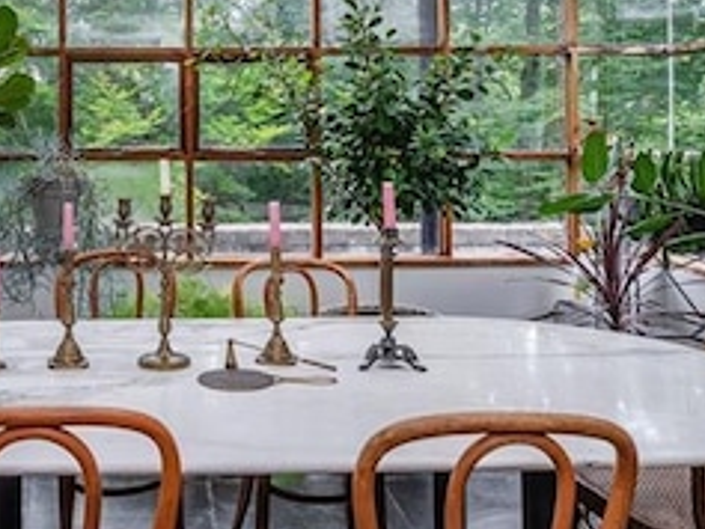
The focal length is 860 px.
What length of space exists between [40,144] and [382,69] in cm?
175

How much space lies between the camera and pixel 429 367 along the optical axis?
2.24 m

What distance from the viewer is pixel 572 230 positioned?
5121 mm

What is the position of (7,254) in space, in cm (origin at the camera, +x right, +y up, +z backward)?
(-172, 4, -410)

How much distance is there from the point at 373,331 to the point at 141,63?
2.54 metres

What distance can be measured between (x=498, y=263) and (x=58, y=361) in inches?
130

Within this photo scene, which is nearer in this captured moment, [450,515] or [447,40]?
[450,515]

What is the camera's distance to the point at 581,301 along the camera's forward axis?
483 cm

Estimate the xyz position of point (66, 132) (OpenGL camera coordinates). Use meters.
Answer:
(-1.52, 0.69, -4.36)

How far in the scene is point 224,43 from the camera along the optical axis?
4471 millimetres

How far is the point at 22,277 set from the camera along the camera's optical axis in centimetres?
404

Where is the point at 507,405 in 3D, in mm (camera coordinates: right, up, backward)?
(290, -272, -1950)

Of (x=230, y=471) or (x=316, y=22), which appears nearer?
(x=230, y=471)

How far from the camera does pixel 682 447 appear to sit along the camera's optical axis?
177cm

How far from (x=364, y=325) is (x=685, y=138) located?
9.81 ft

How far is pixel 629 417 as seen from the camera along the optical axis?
6.28 ft

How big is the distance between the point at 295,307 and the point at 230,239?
525mm

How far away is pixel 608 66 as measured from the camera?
16.5ft

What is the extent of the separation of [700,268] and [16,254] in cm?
334

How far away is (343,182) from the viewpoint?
4200mm
